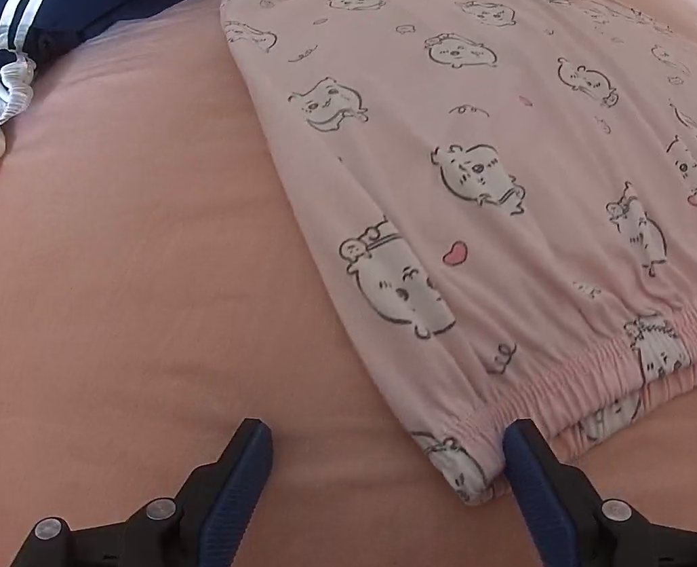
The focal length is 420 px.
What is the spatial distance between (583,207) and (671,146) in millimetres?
91

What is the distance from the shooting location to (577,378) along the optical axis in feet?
0.363

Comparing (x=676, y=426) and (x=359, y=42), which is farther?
(x=359, y=42)

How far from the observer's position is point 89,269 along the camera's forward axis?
146 mm

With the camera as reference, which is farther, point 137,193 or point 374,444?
point 137,193

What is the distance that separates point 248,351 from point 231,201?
0.062 meters

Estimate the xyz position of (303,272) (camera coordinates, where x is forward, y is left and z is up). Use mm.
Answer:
(138, 15, 4)

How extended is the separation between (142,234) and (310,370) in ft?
0.293

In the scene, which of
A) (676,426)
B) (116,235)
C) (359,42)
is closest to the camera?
(676,426)

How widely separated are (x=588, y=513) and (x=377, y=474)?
5.9cm

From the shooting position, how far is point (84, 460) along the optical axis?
0.111m

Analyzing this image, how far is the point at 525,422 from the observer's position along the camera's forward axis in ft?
0.327

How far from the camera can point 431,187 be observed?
0.150 m

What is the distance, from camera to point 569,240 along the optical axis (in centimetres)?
13.6

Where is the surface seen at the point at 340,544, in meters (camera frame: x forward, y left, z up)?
(0.098, 0.004, -0.070)

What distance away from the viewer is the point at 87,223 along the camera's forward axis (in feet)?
0.519

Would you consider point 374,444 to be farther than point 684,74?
No

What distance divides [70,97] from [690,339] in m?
0.357

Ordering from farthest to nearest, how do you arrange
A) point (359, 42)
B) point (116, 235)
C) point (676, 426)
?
point (359, 42), point (116, 235), point (676, 426)

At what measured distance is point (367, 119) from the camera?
17.2 centimetres

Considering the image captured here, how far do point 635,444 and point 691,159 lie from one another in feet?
0.524

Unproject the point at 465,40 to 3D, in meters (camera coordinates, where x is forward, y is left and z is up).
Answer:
(0.204, -0.063, 0.140)

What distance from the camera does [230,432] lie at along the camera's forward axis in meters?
0.115
